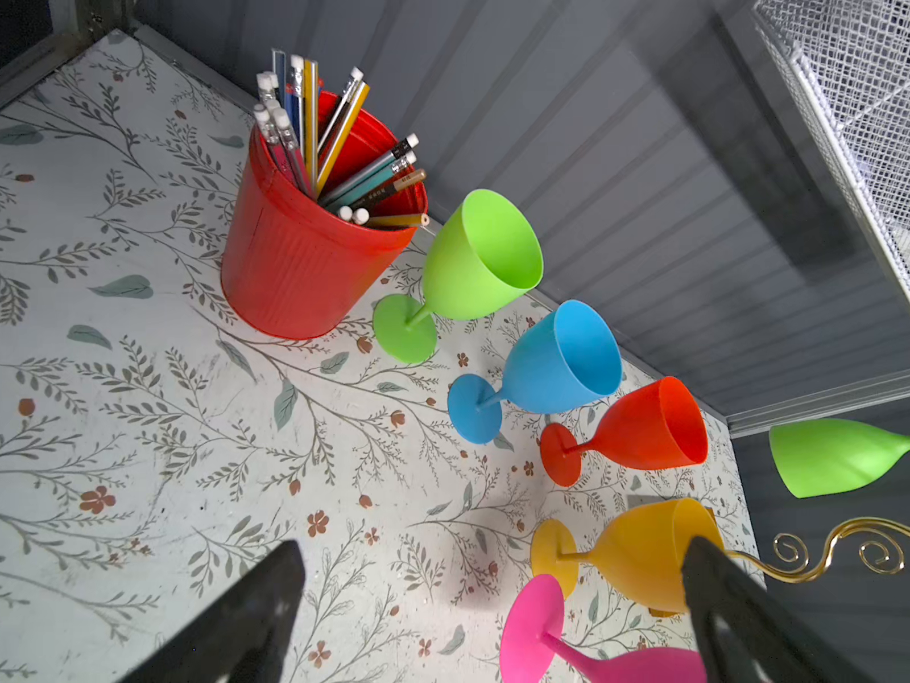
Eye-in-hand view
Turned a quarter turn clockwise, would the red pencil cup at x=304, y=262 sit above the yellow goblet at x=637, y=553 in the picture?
Yes
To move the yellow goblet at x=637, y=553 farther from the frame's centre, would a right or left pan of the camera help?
Left
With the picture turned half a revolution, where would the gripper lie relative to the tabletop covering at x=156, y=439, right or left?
Left
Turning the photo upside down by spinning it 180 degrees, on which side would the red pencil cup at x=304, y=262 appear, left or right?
Right
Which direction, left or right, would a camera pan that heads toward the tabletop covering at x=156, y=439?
Left
